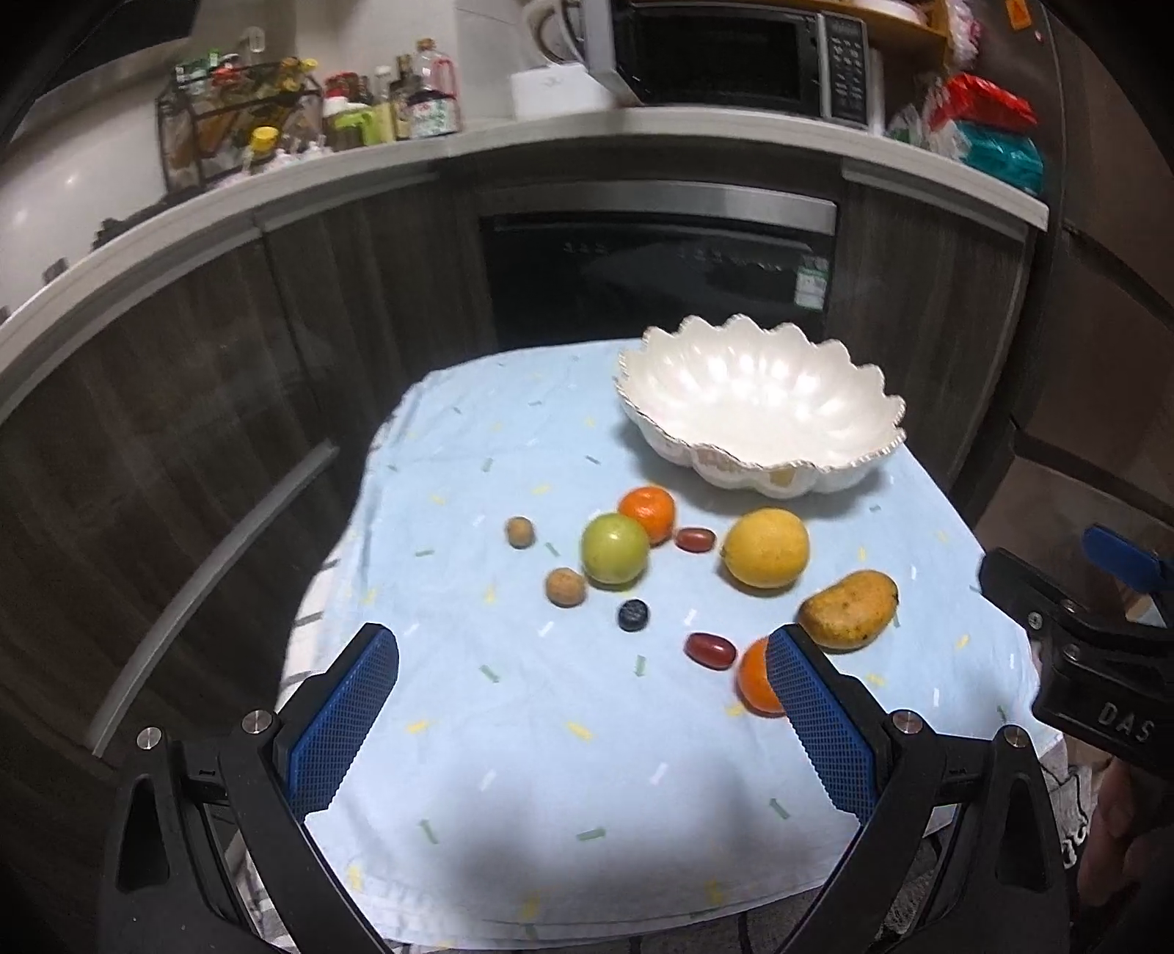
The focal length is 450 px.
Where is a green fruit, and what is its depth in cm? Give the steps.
Pixel: (613, 548)
Endpoints: (614, 513), (614, 585)
Size in the image = 585 - 513 = 72 px
True size ≈ 4.8 cm
Distance = focal length · true size / size in the image = 450 · 4.8 / 72 = 30.0 cm
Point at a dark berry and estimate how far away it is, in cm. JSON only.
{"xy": [633, 614], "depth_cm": 28.4}
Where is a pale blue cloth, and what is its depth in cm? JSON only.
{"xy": [552, 780], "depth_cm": 21.4}
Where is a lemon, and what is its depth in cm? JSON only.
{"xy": [768, 548], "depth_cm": 27.4}
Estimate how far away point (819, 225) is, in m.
0.487
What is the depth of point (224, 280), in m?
0.347
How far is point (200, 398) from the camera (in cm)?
36.7
